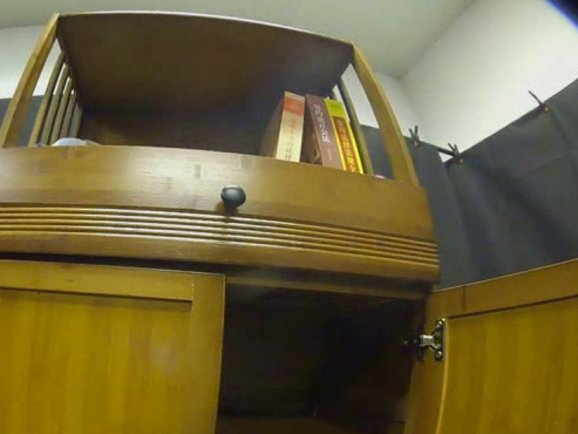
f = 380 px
Prompt: What's the camera's distance to the spot at (345, 194) (millimetres)?
Response: around 473 millimeters

Prompt: Compared with the spot at (442, 340), is the spot at (59, 128) closer to the camera?
Response: no

Prompt: Between the spot at (310, 393) and the wooden shoe cabinet at pixel (204, 217), how far is it (millimetres)?
Response: around 499 millimeters

Prompt: How far does the camera sit from the wooden shoe cabinet at pixel (204, 217) (millimetres)?
Response: around 392 millimeters

Prompt: Which is closer to the camera if you compare the spot at (147, 300) and the spot at (315, 99)?
Response: the spot at (147, 300)

